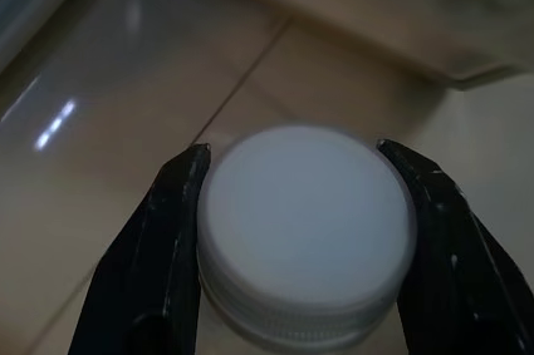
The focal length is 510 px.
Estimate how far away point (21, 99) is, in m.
0.653
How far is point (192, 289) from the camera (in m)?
0.079
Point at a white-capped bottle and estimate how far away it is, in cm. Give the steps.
Location: (303, 223)
Opposite edges: (200, 266), (403, 275)
Size in the image = sqrt((403 - 200)^2 + (275 - 266)^2) = 203 px
Physical size ≈ 3.1 cm
Distance from the camera = focal length * physical size / size in the image = 510 * 3.1 / 203 = 7.8 cm
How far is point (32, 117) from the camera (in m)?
0.652
